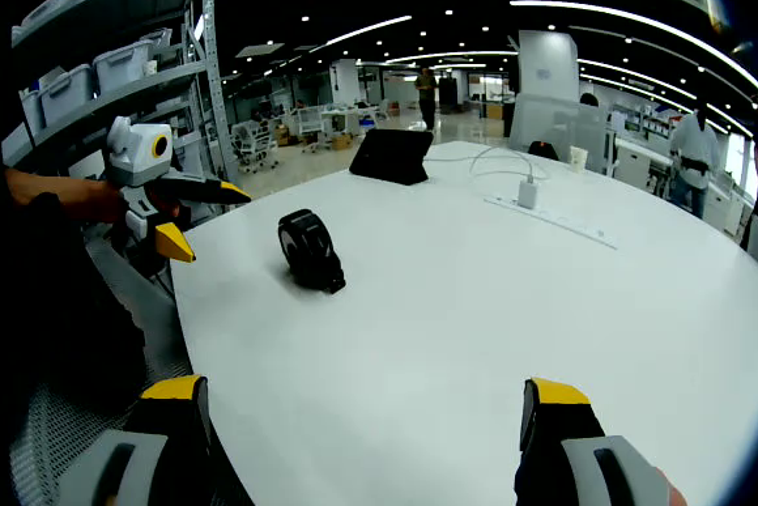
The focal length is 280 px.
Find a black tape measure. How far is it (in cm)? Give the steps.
Pixel: (303, 233)
Opposite edges: (294, 213), (325, 289)
Size in pixels = √((325 - 294)² + (289 - 213)²) = 82 px
Physical size ≈ 10.2 cm
Depth = focal length · physical size / size in pixels = 280 · 10.2 / 82 = 34.8 cm
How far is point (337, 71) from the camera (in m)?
4.55
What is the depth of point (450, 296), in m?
0.31
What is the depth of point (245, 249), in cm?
44.9
